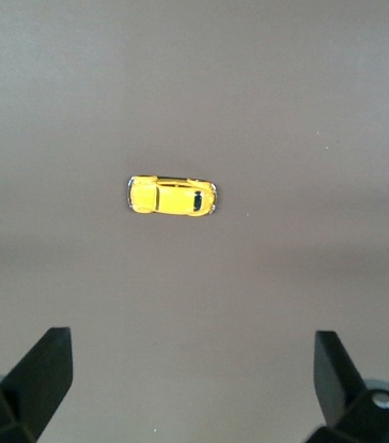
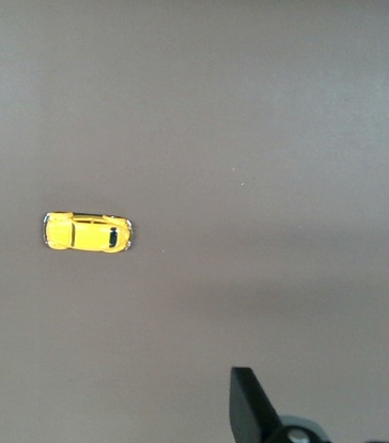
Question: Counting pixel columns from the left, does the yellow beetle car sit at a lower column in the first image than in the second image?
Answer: no

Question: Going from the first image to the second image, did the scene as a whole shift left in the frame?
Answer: yes

